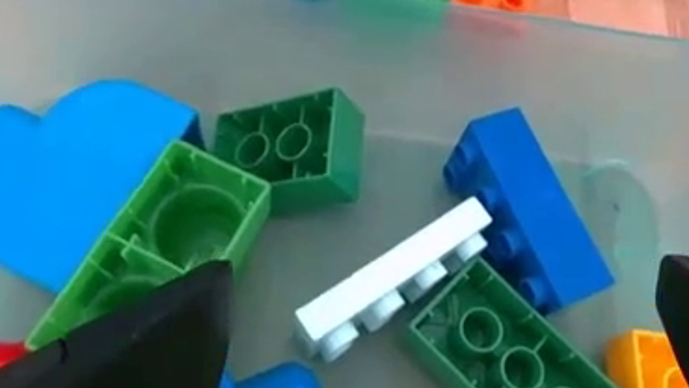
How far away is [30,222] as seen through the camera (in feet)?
0.550

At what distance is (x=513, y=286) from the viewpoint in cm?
19.1

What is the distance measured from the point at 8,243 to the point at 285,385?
0.271 ft

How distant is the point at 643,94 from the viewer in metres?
0.191

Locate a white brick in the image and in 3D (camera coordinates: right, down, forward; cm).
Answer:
(395,278), at (1.5, 2.4, 17.2)

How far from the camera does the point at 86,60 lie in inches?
7.87

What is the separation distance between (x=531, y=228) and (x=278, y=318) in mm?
84

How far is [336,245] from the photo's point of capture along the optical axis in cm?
20.7

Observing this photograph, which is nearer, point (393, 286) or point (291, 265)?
point (393, 286)

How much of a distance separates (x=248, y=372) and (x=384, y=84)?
102 millimetres

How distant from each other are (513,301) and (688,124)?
0.297ft

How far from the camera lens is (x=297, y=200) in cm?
19.1

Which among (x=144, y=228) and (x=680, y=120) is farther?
(x=680, y=120)

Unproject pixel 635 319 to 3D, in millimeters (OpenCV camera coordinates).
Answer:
(102, 44, 204)

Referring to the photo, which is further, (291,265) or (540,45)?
(291,265)

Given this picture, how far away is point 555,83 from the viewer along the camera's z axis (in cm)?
19.2

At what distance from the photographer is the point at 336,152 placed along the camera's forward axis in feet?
0.601

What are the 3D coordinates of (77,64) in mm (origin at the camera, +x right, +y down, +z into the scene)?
(-86, -42, 200)
